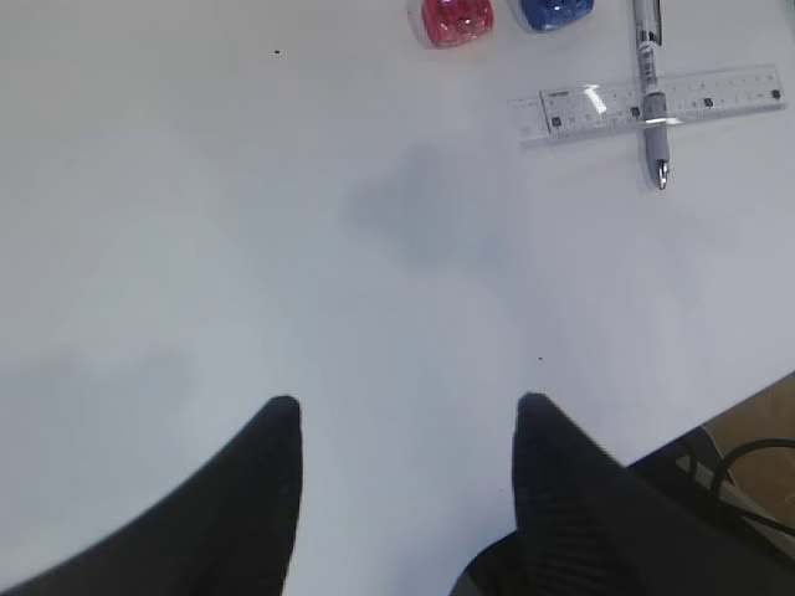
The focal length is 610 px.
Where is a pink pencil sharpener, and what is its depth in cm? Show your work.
Location: (455, 19)
Endpoints: (421, 24), (493, 24)
Size in the image = 493 - 421 = 72 px
True size: about 4.1 cm
Distance from the camera = focal length * true size / size in the image = 610 * 4.1 / 72 = 34.7 cm
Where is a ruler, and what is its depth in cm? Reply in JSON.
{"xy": [652, 101], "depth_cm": 35.4}
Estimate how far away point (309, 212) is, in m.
0.334
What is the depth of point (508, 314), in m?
0.332
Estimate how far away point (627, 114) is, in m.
0.350
